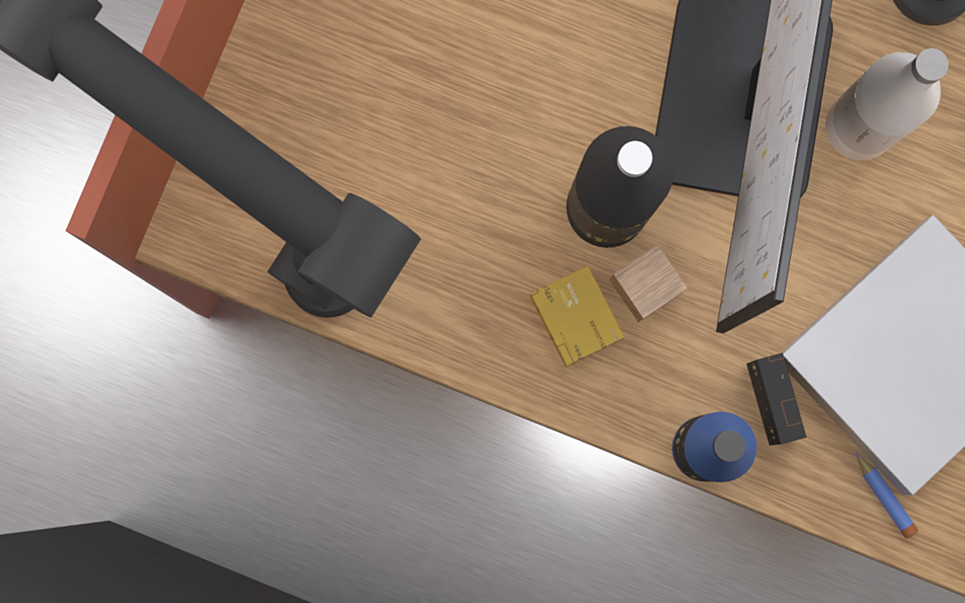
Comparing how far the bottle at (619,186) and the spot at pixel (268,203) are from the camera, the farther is the bottle at (619,186).
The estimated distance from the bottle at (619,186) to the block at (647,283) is 0.23 metres.
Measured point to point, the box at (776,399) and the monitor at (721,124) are 0.31 metres apart.
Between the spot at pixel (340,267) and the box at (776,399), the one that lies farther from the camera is the box at (776,399).
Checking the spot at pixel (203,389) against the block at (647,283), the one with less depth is the block at (647,283).
